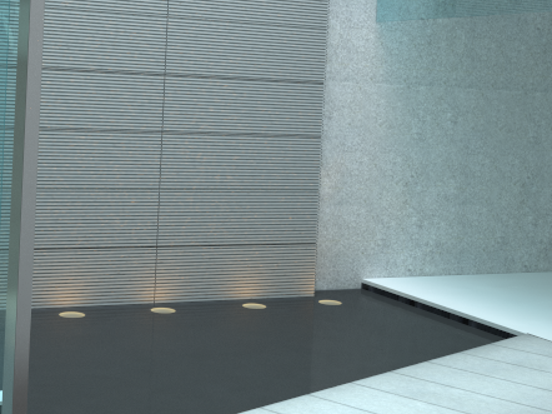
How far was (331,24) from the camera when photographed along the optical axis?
6566 mm

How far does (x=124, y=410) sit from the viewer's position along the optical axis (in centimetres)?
409

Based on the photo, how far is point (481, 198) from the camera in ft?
23.7

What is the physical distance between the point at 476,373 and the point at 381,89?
2.54 m

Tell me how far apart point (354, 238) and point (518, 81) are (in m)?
1.57

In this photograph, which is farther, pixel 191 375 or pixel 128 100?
pixel 128 100

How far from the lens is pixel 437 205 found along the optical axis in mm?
7063

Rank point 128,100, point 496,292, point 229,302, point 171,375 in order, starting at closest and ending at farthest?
point 171,375, point 128,100, point 229,302, point 496,292

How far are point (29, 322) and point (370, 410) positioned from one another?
7.02ft

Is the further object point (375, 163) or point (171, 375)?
point (375, 163)

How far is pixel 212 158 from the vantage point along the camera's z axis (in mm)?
6113

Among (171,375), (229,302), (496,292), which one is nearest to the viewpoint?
(171,375)

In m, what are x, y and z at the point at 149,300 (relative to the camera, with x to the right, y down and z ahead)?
(-0.69, 0.50, 6.04)

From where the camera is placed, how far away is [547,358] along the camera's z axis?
501cm

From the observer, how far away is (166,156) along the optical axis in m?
5.98

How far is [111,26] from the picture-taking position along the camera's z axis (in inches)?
226

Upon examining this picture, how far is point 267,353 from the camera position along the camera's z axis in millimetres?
5075

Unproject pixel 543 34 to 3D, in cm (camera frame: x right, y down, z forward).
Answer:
(178, -114, 730)

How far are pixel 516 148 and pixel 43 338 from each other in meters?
3.56

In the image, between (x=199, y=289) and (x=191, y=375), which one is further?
(x=199, y=289)

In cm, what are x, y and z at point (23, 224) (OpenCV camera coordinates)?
(-48, 3, 210)

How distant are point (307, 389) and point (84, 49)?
2.25 m

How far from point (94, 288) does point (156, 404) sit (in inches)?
70.8
